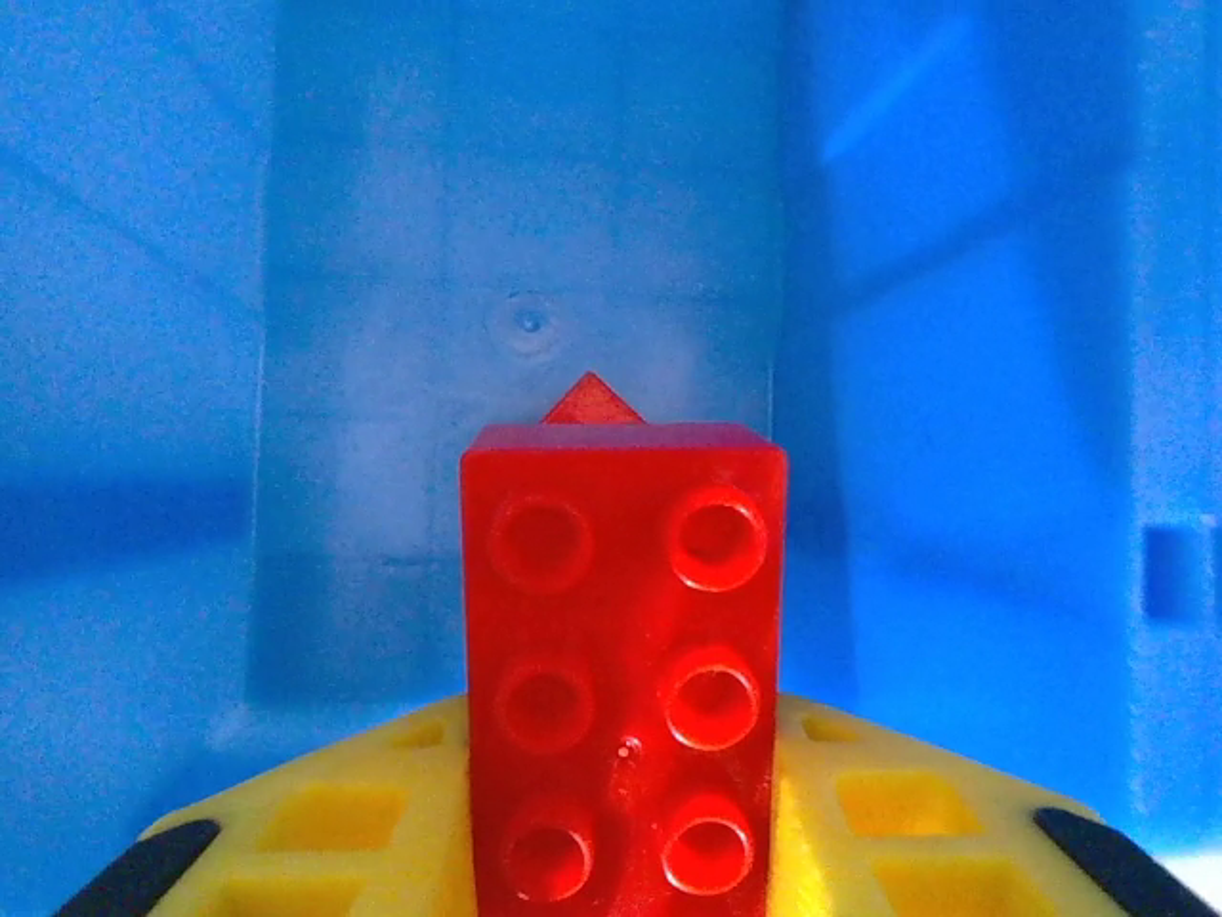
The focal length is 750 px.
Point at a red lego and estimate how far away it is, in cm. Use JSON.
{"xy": [625, 539], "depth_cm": 6.9}
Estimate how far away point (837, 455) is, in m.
0.155
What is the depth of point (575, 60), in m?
0.185
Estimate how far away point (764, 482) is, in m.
0.069
